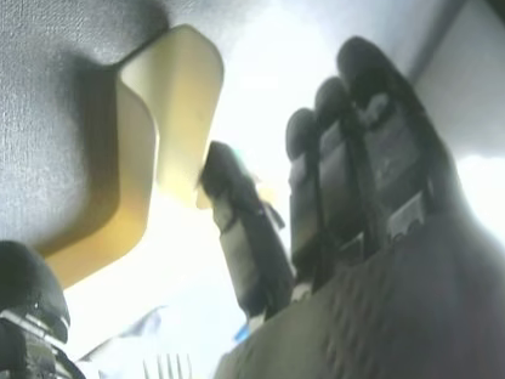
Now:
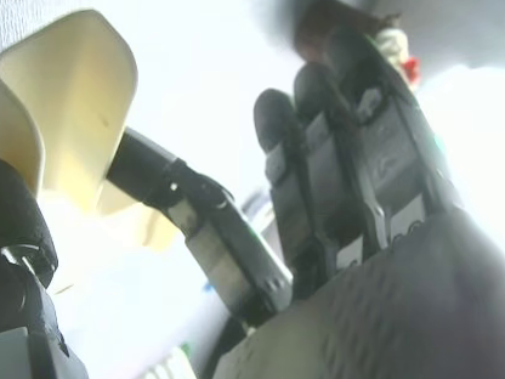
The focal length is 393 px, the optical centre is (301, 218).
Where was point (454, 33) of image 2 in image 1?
[470, 130]
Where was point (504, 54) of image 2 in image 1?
out of view
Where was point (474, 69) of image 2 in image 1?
[486, 159]
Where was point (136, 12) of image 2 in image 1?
[263, 119]
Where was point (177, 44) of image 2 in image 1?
[278, 138]
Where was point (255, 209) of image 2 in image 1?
hidden
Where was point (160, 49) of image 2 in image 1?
[268, 141]
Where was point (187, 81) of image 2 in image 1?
[276, 163]
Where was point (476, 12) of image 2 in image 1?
[489, 116]
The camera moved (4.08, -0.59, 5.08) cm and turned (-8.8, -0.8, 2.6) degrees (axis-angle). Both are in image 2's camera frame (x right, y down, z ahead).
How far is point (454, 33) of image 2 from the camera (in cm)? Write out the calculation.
Match in image 1: (470, 130)
Lens distortion: small
Without the rotation = (470, 130) rotated by (8.8, 0.8, -2.6) degrees = (479, 55)
Parallax in x = 479 - 454 = 25 px
Pixels from centre = 479 - 301 = 178 px
Depth = (focal length * move right - pixels from centre * move ahead) / parallax = (393 * 4.08 - 178 * 5.08) / 25 = (1603.44 - 904.24) / 25 = 699.2 / 25 = 28.0 cm
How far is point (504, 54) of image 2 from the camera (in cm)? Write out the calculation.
Match in image 1: out of view, so can't triangulate
Depth by eye ≈ 26.1 cm
